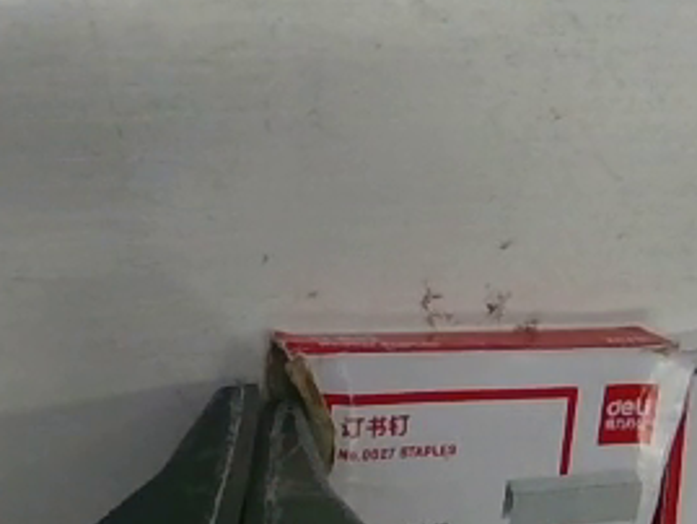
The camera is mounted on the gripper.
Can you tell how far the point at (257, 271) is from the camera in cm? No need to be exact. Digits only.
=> 15
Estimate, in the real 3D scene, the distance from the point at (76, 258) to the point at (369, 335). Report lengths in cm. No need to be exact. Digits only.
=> 5
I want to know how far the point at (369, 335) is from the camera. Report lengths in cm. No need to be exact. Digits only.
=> 15
